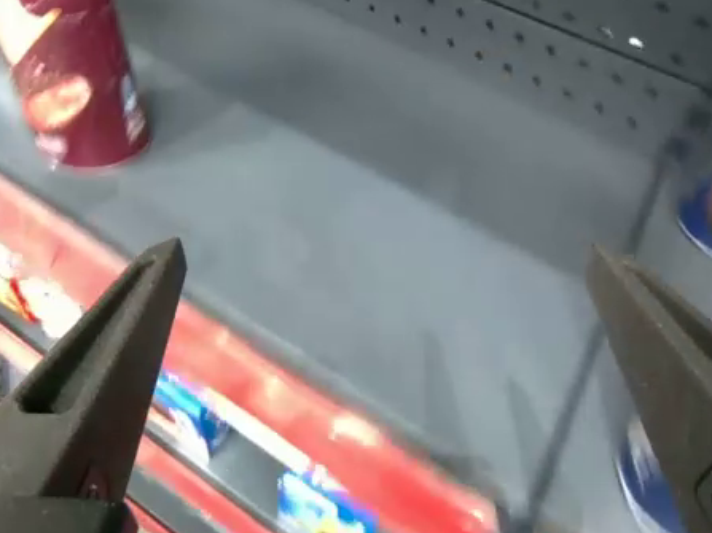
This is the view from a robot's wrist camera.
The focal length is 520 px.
Question: What's the z-distance of the surface at (591, 64) from the camera, in cm? Tell me briefly.
Answer: Its depth is about 37.9 cm.

Question: Assess if the surface at (456, 250) is at a larger distance from the camera than the red strip at pixel (322, 417).
Answer: Yes.

Question: Please give distance of the surface at (179, 361) from the surface at (262, 319). In cm, please. Tell me briefly.
Answer: Looks like 5.6 cm.

